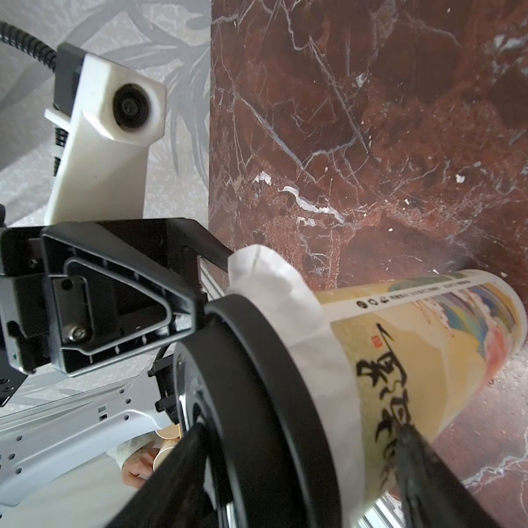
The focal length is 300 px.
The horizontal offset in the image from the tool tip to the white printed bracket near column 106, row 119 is 9.2 centimetres to the left.
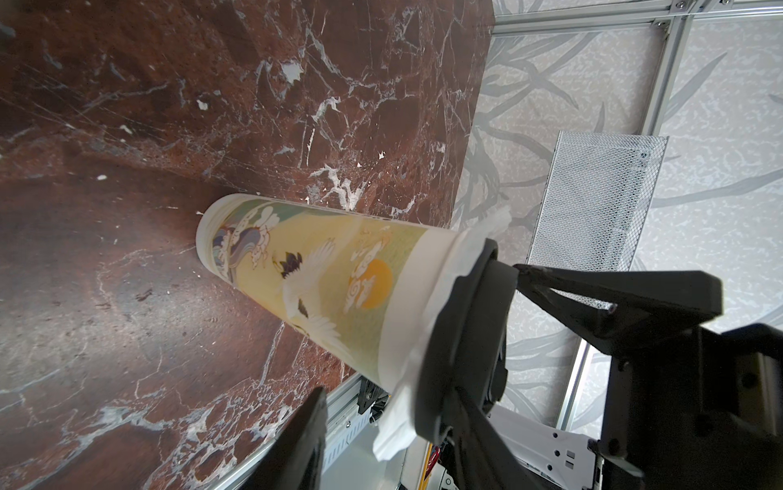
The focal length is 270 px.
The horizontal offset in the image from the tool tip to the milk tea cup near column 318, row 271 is 3.2 centimetres to the left.
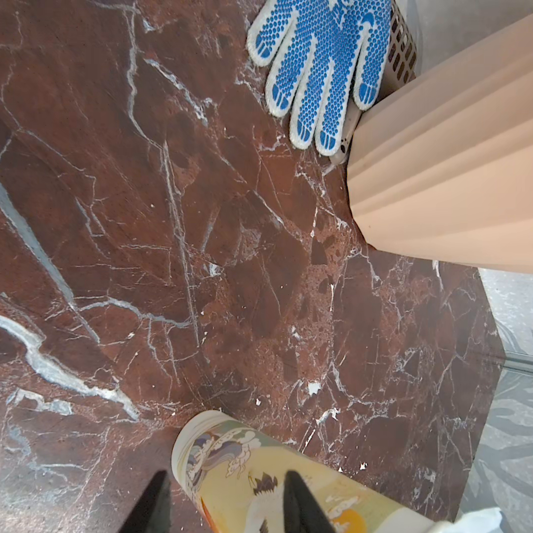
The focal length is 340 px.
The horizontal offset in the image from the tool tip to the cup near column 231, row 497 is 0.4 centimetres to the right.
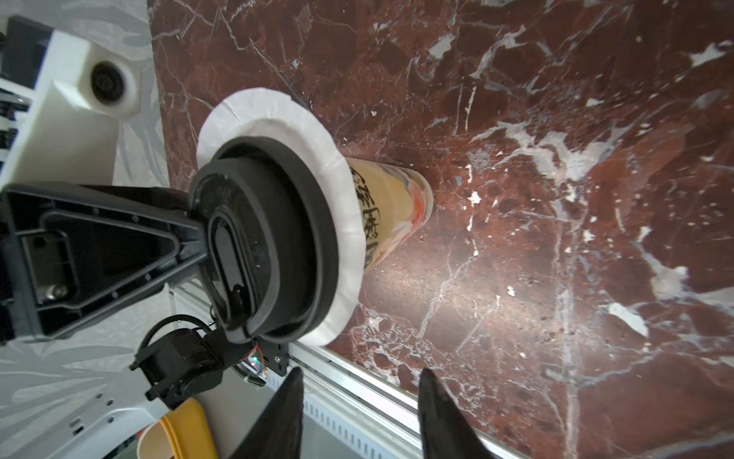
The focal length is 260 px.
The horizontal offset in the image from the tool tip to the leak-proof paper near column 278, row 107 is 3.5 centimetres to the left.
